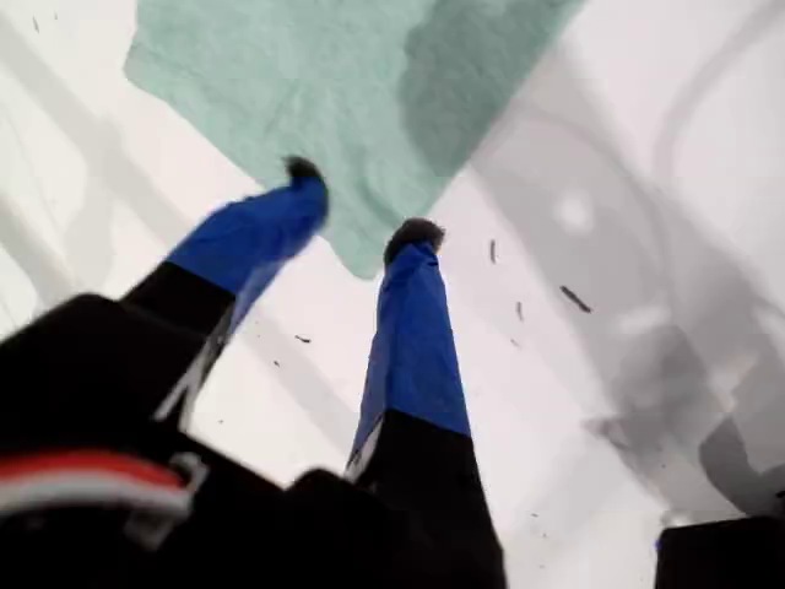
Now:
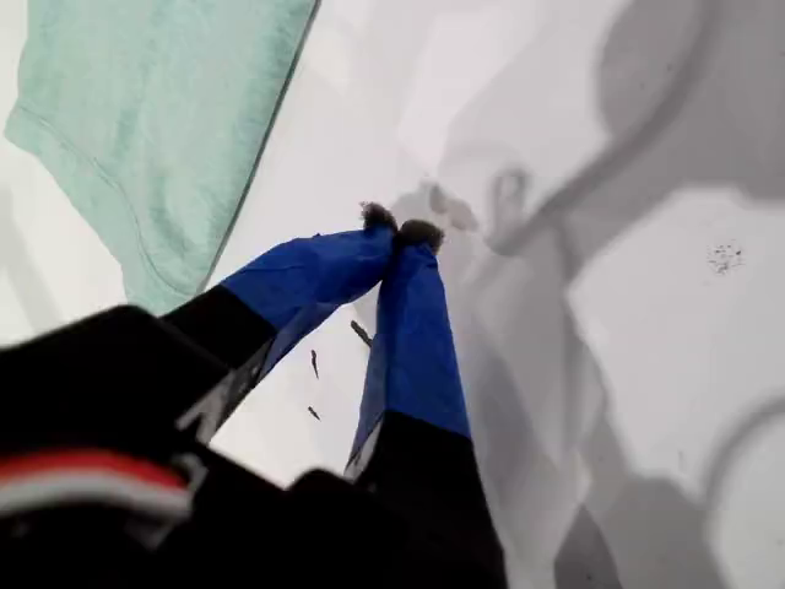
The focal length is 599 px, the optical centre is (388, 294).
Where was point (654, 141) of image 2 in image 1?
out of view
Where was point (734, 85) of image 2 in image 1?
out of view
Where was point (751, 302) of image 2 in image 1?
out of view
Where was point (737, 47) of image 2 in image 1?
out of view
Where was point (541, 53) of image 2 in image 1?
out of view
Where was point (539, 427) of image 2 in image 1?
[770, 348]
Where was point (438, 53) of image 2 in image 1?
[710, 54]
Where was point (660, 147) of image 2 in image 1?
out of view
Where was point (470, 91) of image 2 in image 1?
[739, 90]
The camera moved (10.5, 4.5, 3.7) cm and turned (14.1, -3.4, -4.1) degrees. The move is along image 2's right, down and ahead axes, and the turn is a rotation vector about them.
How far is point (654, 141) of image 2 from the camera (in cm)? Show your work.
Same point in image 1: out of view, so can't triangulate
Estimated depth ≈ 13.5 cm
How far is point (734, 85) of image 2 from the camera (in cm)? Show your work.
Same point in image 1: out of view, so can't triangulate
Estimated depth ≈ 12.5 cm
